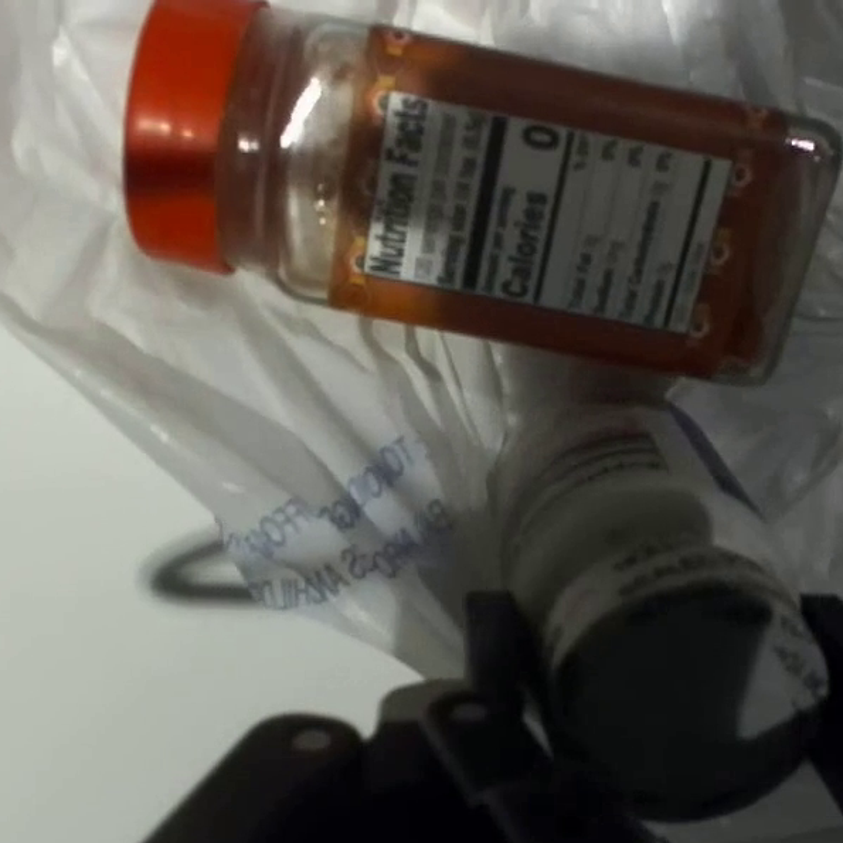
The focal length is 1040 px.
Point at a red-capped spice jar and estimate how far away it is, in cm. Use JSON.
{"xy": [466, 189], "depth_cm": 15.3}
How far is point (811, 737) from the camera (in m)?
0.14
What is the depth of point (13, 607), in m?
0.23
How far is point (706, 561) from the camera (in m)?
0.14
